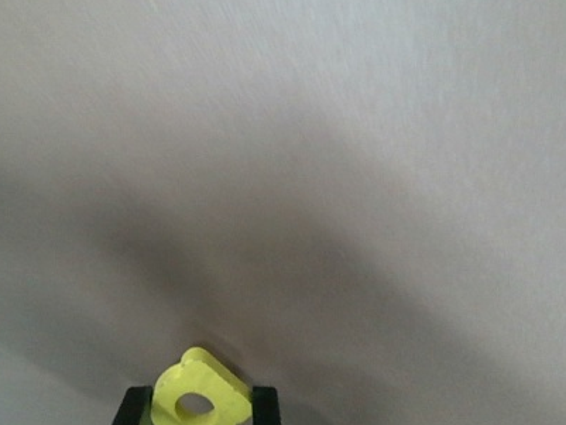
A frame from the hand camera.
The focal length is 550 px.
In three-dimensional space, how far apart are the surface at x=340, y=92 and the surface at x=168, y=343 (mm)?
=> The distance of the surface at x=340, y=92 from the surface at x=168, y=343 is about 89 mm.
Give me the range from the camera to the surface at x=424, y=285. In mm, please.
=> Seen from the camera, the surface at x=424, y=285 lies at a depth of 163 mm.
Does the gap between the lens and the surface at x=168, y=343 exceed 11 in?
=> no
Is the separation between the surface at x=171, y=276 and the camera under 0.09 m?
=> no
